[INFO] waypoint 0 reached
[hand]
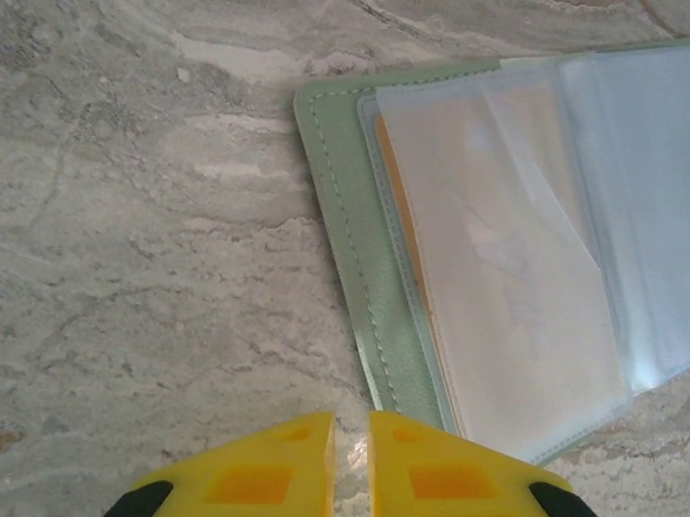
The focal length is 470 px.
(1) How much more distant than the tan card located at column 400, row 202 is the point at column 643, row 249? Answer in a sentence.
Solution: The range offset of the point at column 643, row 249 beyond the tan card located at column 400, row 202 is 3.2 centimetres.
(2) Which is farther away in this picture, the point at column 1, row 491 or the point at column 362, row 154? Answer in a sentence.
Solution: For the point at column 1, row 491 versus the point at column 362, row 154, the deeper object is the point at column 362, row 154.
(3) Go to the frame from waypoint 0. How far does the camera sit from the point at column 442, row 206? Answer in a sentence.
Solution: The distance from the camera to the point at column 442, row 206 is 11.8 centimetres.
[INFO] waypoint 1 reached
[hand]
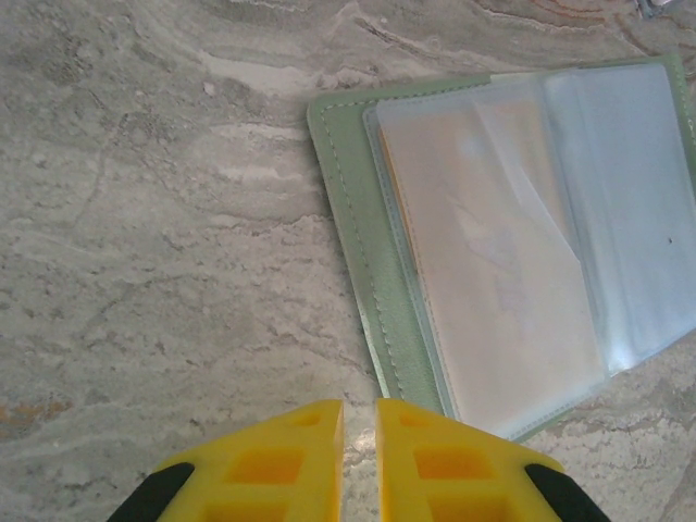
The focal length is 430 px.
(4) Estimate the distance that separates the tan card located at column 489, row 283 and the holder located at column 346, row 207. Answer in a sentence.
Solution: The tan card located at column 489, row 283 and the holder located at column 346, row 207 are 5.1 centimetres apart.
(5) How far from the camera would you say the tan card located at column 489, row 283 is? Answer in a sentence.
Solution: From the viewpoint of this photo, the tan card located at column 489, row 283 is 12.8 centimetres away.
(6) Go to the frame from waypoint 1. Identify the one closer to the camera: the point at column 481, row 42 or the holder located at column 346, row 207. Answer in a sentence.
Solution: Of the point at column 481, row 42 and the holder located at column 346, row 207, the one in front from the camera's view is the holder located at column 346, row 207.
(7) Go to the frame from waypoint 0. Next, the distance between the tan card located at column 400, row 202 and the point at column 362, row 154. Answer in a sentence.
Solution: Measured point to point, the tan card located at column 400, row 202 and the point at column 362, row 154 are 1.5 centimetres apart.
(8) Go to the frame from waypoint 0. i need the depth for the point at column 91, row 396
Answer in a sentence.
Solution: Measured from the camera, the point at column 91, row 396 is 8.4 centimetres away.
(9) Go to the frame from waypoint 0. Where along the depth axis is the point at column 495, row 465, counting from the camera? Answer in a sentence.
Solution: From the lens, the point at column 495, row 465 is about 6.7 centimetres away.
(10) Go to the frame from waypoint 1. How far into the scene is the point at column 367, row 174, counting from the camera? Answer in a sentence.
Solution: The estimated depth of the point at column 367, row 174 from the camera is 11.2 centimetres.
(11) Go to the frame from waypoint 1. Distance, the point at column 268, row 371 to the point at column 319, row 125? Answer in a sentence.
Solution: The real-world distance between the point at column 268, row 371 and the point at column 319, row 125 is approximately 6.2 centimetres.
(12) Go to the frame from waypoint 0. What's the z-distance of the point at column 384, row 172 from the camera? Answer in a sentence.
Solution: The point at column 384, row 172 sits 11.1 centimetres from the camera.
